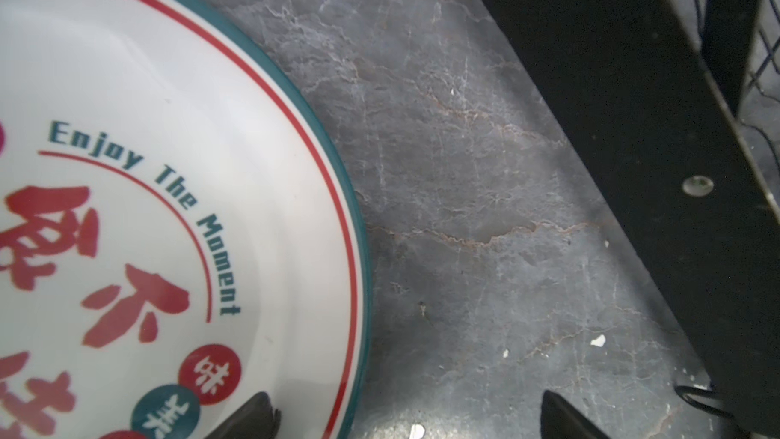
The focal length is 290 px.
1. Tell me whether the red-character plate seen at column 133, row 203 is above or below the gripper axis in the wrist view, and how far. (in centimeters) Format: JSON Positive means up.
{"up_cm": 5.4}
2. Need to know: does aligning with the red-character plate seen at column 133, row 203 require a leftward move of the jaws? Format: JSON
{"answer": true}
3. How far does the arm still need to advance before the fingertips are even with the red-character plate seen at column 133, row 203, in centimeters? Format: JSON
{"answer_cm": 3.3}
